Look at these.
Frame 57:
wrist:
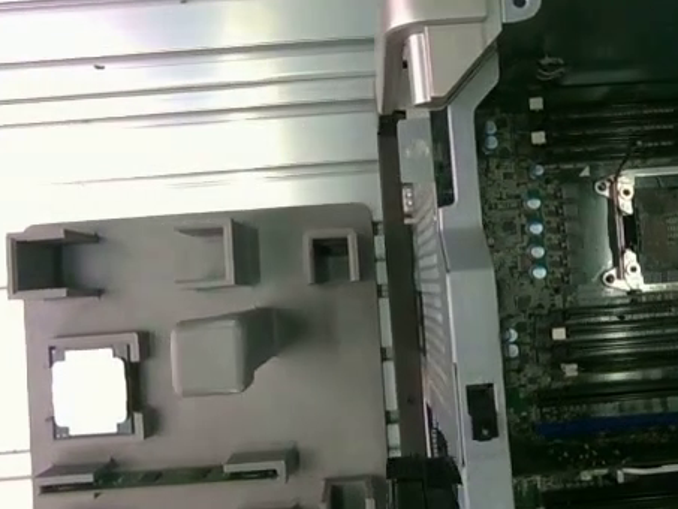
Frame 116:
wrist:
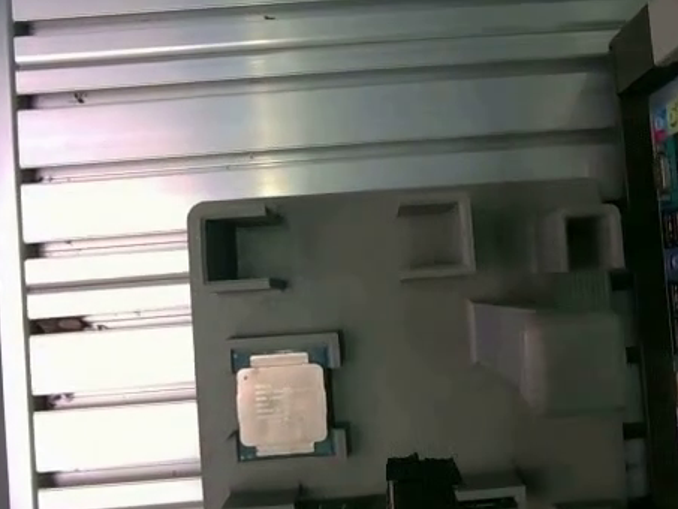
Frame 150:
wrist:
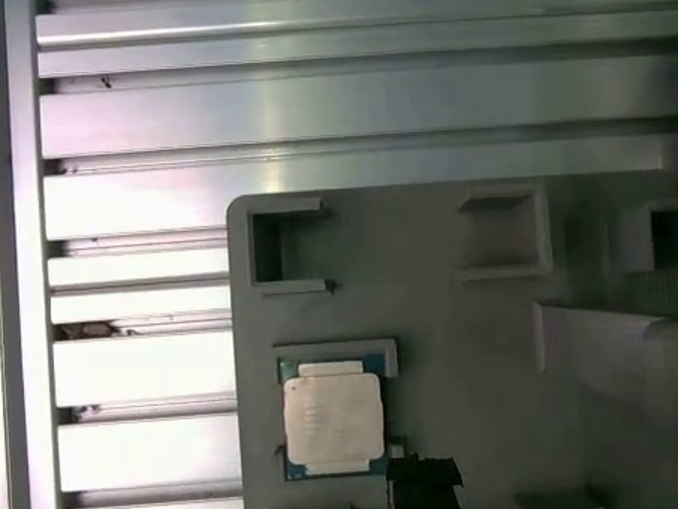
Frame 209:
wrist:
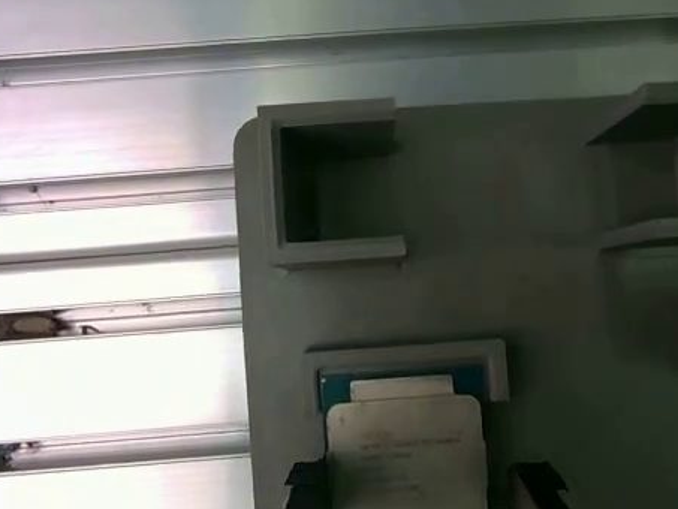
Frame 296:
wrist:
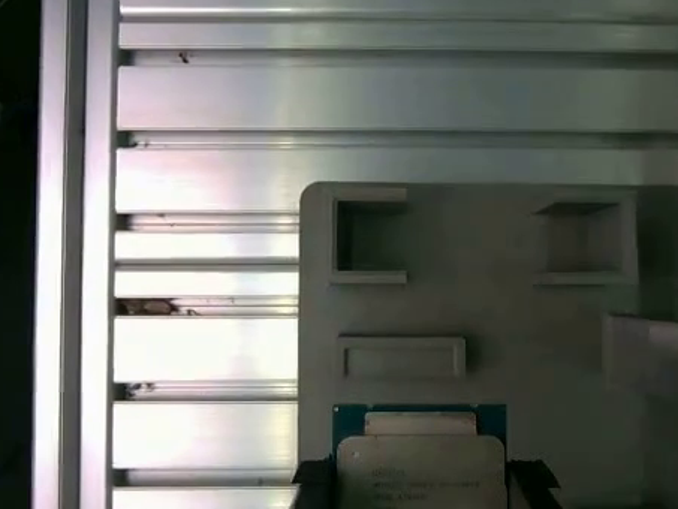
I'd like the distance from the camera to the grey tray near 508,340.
268mm.

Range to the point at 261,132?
285mm.

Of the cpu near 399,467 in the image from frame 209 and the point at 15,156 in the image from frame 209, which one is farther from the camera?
The point at 15,156 in the image from frame 209.

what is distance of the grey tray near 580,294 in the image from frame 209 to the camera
174mm.

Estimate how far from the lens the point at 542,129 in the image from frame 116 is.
309mm.

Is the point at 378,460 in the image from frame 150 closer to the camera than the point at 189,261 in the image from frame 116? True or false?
True.

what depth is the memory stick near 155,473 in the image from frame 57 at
367mm.

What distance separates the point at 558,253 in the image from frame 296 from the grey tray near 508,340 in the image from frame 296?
47mm.

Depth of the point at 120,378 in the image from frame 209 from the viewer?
187mm.

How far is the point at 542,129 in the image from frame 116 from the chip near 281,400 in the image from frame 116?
195mm.

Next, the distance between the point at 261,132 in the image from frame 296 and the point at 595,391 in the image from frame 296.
198mm.

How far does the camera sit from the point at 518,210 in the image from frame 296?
270mm.

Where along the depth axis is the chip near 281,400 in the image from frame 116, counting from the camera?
290mm.

